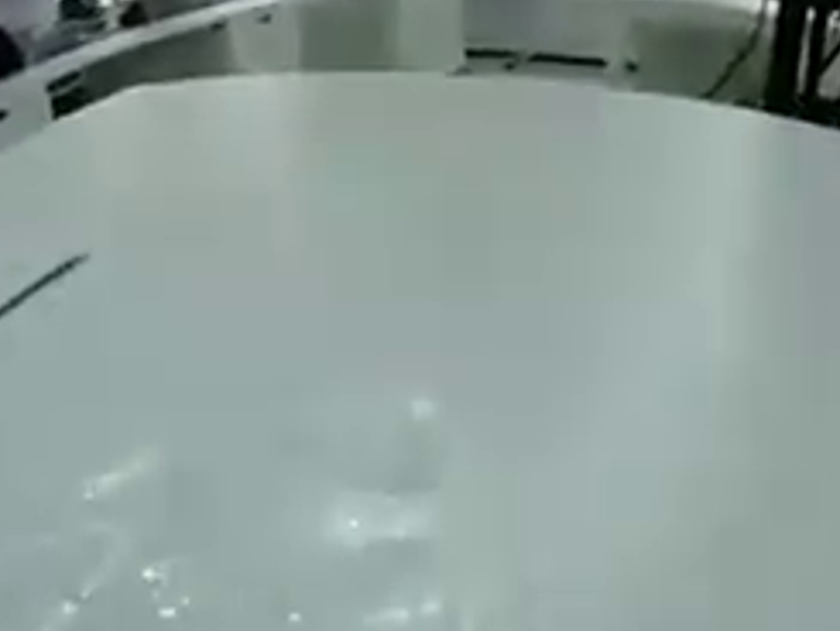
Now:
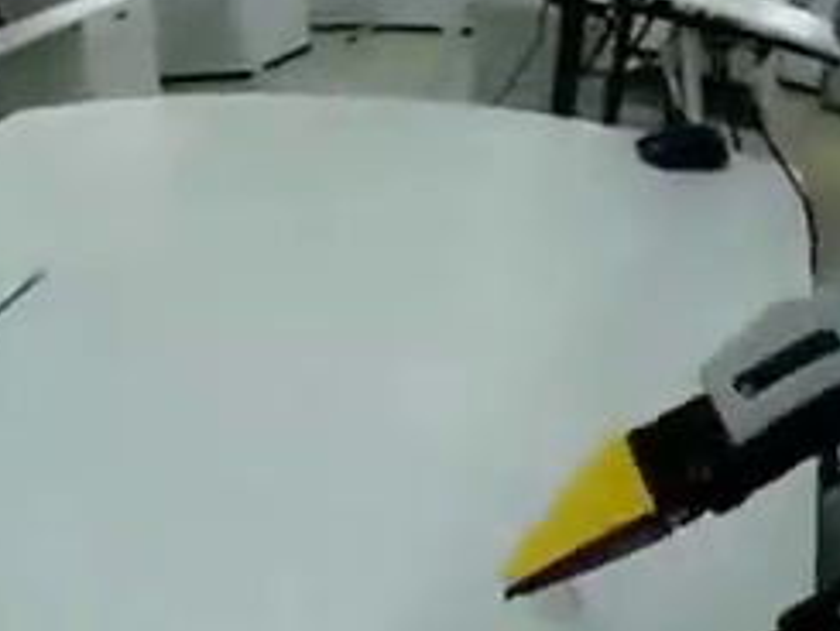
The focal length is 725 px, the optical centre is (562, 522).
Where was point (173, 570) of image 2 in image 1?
out of view
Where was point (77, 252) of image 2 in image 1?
[134, 238]
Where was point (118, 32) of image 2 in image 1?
[262, 38]
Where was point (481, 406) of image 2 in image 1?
[796, 573]
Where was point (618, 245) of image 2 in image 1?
out of view
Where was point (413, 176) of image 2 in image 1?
[618, 169]
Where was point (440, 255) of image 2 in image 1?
[679, 278]
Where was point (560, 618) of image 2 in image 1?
out of view
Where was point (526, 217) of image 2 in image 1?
[792, 237]
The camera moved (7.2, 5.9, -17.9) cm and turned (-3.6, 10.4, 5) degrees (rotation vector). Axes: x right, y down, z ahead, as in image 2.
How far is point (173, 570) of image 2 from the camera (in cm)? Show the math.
In image 1: out of view, so can't triangulate
Depth ≈ 28.8 cm
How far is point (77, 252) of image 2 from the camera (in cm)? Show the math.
In image 1: (134, 238)
Lens distortion: too large to triangulate
Depth ≈ 46.8 cm
